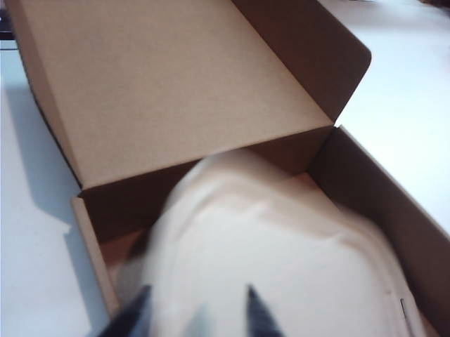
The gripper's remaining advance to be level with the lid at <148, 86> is 6 inches.
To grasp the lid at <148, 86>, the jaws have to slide left.
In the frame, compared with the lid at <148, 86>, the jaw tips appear lower.
